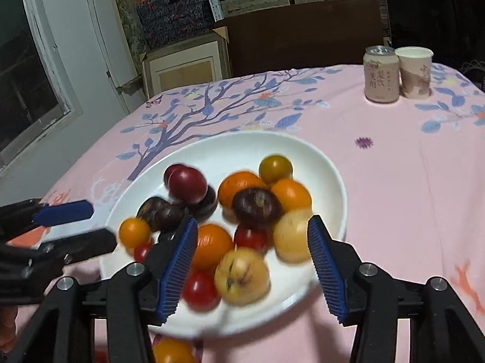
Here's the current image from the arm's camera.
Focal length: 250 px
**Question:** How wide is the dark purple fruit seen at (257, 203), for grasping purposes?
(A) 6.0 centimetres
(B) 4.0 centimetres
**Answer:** B

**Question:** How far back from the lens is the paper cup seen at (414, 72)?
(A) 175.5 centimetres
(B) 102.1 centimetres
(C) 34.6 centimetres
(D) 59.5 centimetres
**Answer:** C

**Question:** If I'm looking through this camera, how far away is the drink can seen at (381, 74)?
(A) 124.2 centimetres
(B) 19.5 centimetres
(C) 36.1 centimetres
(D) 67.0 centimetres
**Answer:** C

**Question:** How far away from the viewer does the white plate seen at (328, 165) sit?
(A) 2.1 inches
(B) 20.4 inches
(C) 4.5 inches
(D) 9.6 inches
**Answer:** D

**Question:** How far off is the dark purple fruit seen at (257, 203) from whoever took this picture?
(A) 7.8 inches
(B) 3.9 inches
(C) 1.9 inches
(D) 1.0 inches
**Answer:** A

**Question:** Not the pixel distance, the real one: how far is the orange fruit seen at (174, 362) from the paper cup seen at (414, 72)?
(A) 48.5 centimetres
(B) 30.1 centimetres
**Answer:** A

